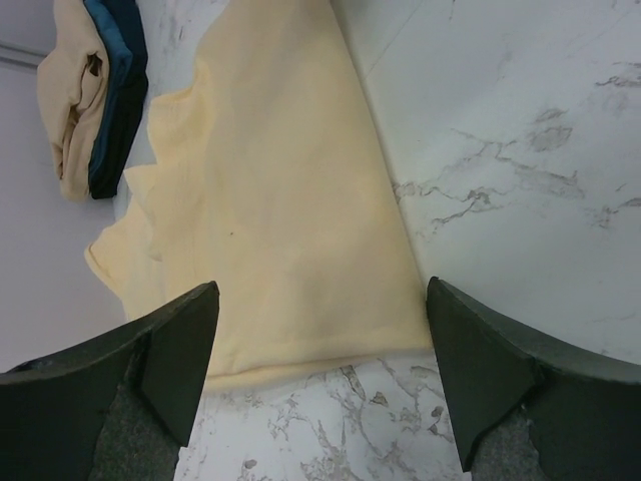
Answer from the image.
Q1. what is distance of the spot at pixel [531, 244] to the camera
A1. 5 inches

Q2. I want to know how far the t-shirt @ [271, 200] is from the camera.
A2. 8 inches

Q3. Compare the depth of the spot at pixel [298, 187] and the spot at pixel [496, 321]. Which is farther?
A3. the spot at pixel [298, 187]

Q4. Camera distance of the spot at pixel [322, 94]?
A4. 8 inches

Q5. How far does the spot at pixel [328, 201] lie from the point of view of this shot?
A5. 7 inches

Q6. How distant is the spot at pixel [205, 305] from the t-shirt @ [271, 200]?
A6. 4 inches

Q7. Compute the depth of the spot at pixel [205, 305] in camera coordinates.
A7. 5 inches

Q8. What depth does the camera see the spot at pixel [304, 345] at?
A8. 8 inches

